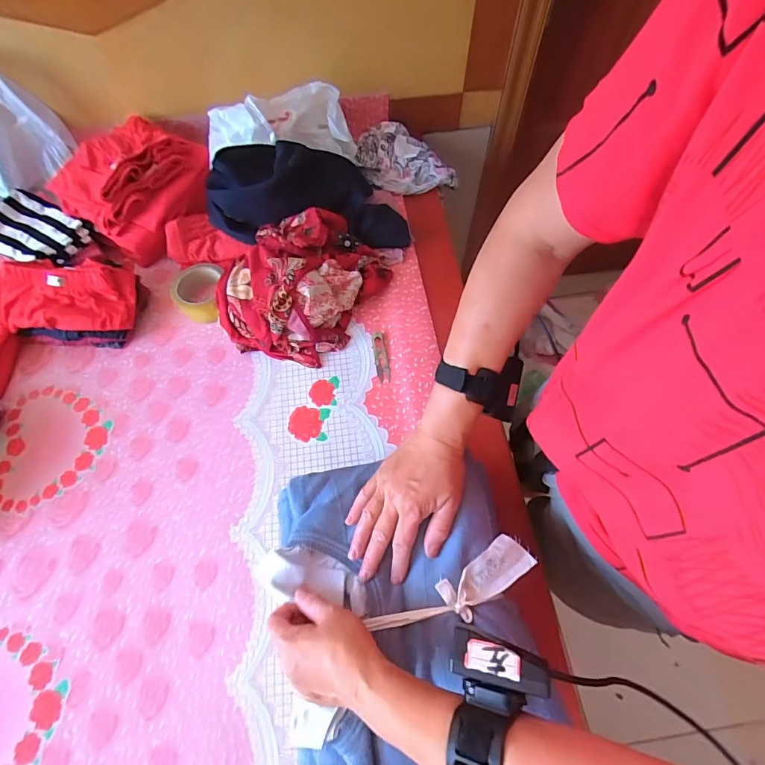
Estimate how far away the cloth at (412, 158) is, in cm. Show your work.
Endpoints: (380, 122), (452, 189)
Actual size ≈ 20.2 cm
Size in pixels = √((452 − 380)² + (189 − 122)²) = 98 px
Focal length ≈ 420 px
Depth = focal length × actual size / size in pixels = 420 × 20.2 / 98 = 86.6 cm
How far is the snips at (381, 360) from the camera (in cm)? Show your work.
Endpoints: (377, 331), (385, 383)
Actual size ≈ 8.7 cm
Size in pixels = √((385 − 377)² + (383 − 331)²) = 53 px
Depth = focal length × actual size / size in pixels = 420 × 8.7 / 53 = 68.9 cm
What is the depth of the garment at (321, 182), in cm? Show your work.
Endpoints: (208, 213), (406, 221)
Actual size ≈ 35.7 cm
Size in pixels = √((406 − 208)² + (221 − 213)²) = 198 px
Depth = focal length × actual size / size in pixels = 420 × 35.7 / 198 = 75.7 cm
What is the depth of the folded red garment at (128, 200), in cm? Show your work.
Endpoints: (202, 143), (116, 246)
Actual size ≈ 24.4 cm
Size in pixels = √((202 − 116)² + (246 − 143)²) = 134 px
Depth = focal length × actual size / size in pixels = 420 × 24.4 / 134 = 76.5 cm
